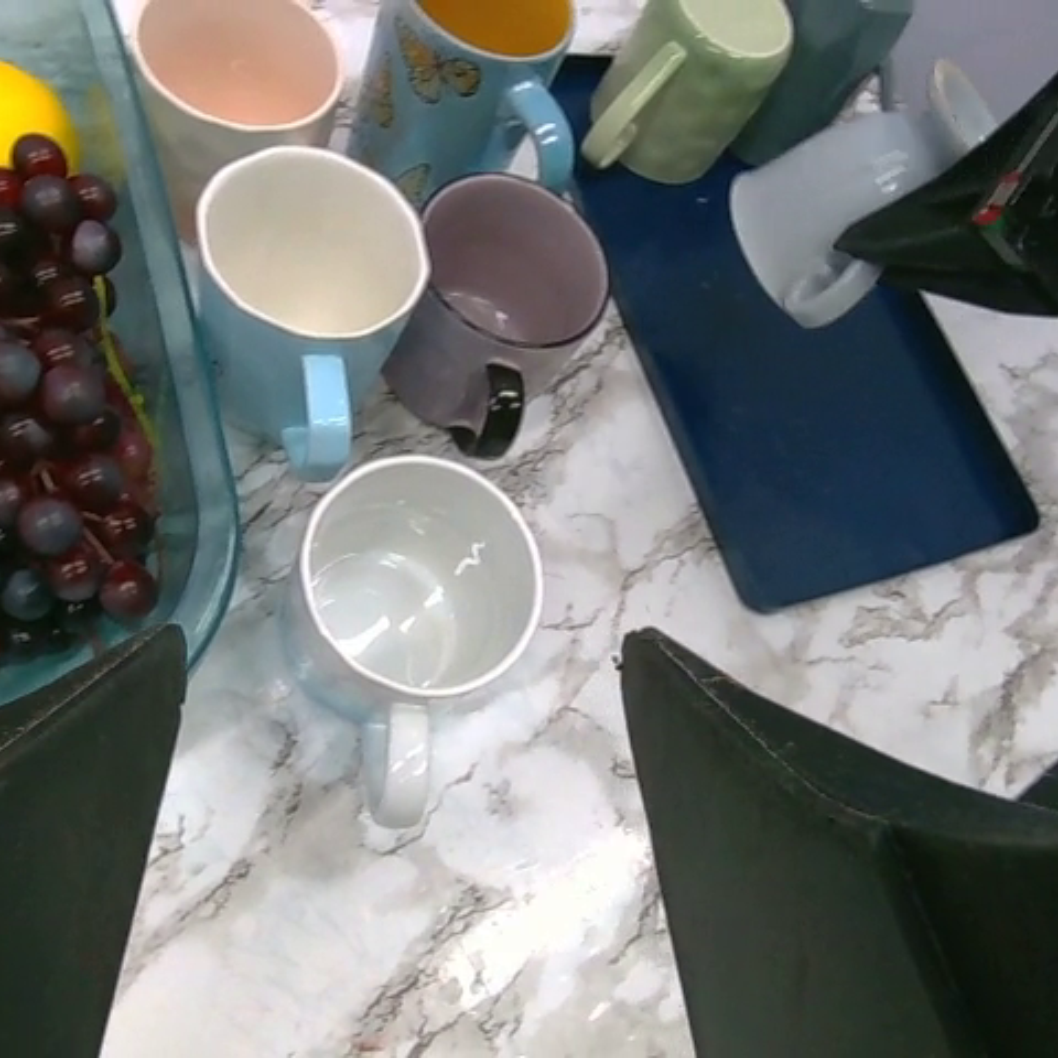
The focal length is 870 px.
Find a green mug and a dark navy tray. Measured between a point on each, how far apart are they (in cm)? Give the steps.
Green mug: pixel (699, 65), depth ≈ 45.7 cm
Dark navy tray: pixel (840, 450), depth ≈ 49.2 cm
Difference across the image ≈ 22.2 cm
Depth difference = 49.2 − 45.7 = 3.5 cm
Straight-line distance = √(difference across the image² + depth difference²) = √(22.2² + 3.5²) = 22.5 cm
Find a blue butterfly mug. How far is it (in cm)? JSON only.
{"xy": [455, 93], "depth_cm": 37.9}
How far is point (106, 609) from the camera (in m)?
0.312
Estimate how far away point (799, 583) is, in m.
0.452
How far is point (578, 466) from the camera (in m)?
0.441
